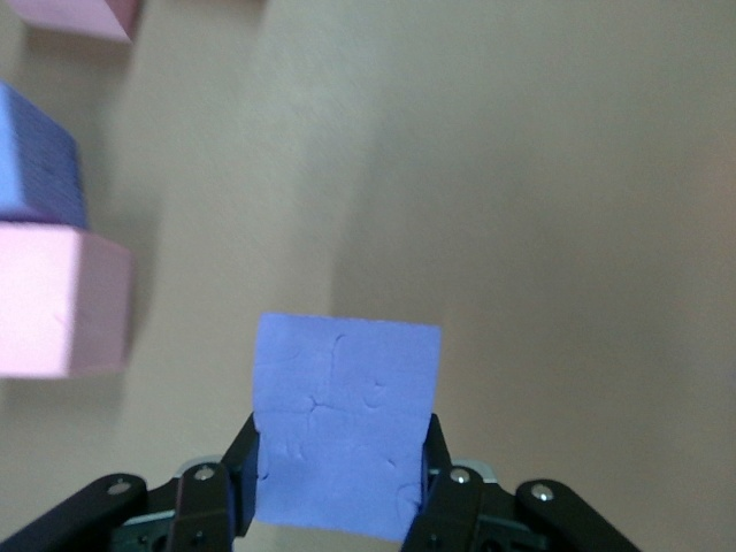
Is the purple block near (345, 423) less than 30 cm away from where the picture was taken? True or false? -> true
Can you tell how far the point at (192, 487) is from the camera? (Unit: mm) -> 109 mm
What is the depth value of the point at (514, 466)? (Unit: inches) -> 10.3 in
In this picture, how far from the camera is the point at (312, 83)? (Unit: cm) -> 27.3 cm
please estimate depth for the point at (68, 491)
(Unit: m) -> 0.233 m
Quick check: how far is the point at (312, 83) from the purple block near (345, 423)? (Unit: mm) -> 218 mm
